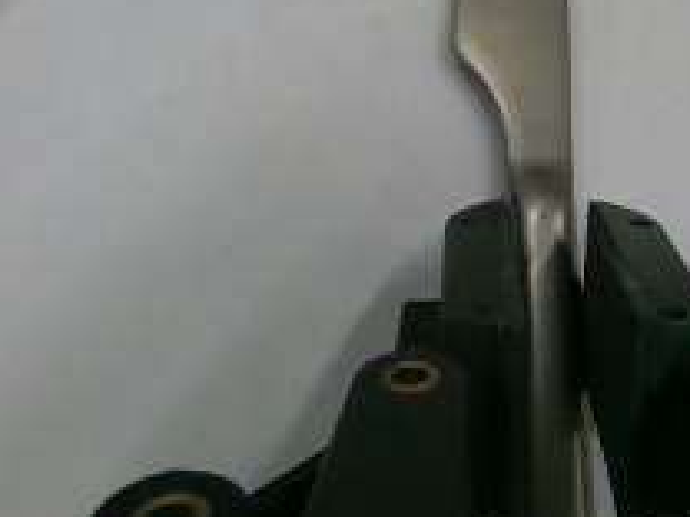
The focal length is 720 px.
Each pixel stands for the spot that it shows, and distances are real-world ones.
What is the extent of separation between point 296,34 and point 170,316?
2.23 inches

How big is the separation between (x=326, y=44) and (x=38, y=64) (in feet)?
0.17

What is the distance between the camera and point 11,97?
0.14 m

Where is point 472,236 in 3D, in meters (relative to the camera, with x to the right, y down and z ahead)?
(0.016, -0.003, 0.086)

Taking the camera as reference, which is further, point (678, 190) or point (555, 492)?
point (678, 190)

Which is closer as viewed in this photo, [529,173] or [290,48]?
[529,173]

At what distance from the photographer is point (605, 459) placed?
79mm

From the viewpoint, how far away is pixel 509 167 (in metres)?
0.10

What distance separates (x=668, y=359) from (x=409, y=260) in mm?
54

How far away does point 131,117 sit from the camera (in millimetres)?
134

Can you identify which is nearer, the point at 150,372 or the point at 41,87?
the point at 150,372

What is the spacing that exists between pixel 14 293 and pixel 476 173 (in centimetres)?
7.4

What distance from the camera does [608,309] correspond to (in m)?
0.08

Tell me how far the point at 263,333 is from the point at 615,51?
8.1 cm

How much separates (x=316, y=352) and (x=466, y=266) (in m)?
0.04

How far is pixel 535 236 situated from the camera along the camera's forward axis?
0.10m

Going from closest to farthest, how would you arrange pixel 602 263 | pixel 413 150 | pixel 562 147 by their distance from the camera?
pixel 602 263 → pixel 562 147 → pixel 413 150

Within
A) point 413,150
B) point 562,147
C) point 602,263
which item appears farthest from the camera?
point 413,150

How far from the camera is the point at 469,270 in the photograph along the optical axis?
80mm

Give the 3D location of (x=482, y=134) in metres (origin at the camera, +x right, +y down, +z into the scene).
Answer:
(0.023, -0.021, 0.118)

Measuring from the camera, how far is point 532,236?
0.10 m

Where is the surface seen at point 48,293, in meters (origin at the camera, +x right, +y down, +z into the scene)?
(-0.045, 0.005, 0.123)

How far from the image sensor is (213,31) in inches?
5.48
